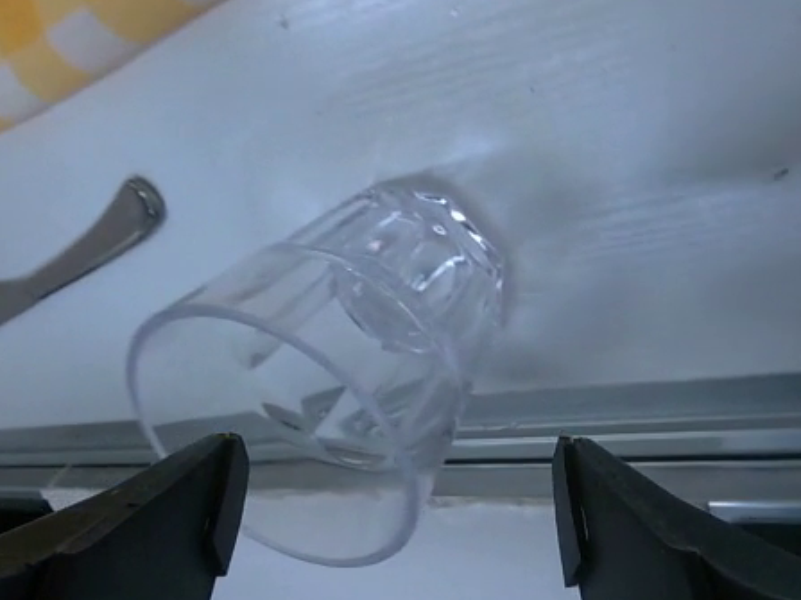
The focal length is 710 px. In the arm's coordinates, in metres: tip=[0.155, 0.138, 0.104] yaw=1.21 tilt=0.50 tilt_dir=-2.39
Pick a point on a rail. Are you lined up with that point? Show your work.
Rail: pixel (732, 394)
Where the gripper would land: (538, 260)
Error right in the picture ≈ 0.064 m
Error up in the picture ≈ -0.033 m
Picture right, in the arm's axes = (cos(yaw), sin(yaw)) = (cos(1.21), sin(1.21)) = (0.353, 0.936)
Picture up, in the arm's axes = (-sin(yaw), cos(yaw)) = (-0.936, 0.353)
Move = error right * picture right + error up * picture up = 0.064 * (0.353, 0.936) + (-0.033) * (-0.936, 0.353) = (0.053, 0.048) m
New position = tip + move = (0.155, 0.138) + (0.053, 0.048) = (0.208, 0.186) m
Distance to move = sqrt(0.053^2 + 0.048^2) = 0.072 m
Lined up (within 0.02 m)? 0.072 >= 0.02, so no
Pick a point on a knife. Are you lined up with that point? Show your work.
Knife: pixel (51, 264)
Where the gripper would land: (538, 260)
Error right in the picture ≈ -0.221 m
Error up in the picture ≈ -0.050 m
Picture right, in the arm's axes = (cos(yaw), sin(yaw)) = (cos(1.21), sin(1.21)) = (0.353, 0.936)
Picture up, in the arm's axes = (-sin(yaw), cos(yaw)) = (-0.936, 0.353)
Move = error right * picture right + error up * picture up = -0.221 * (0.353, 0.936) + (-0.050) * (-0.936, 0.353) = (-0.031, -0.225) m
New position = tip + move = (0.155, 0.138) + (-0.031, -0.225) = (0.124, -0.087) m
Distance to move = sqrt((-0.031)^2 + (-0.225)^2) = 0.227 m
Lined up (within 0.02 m)? 0.227 >= 0.02, so no
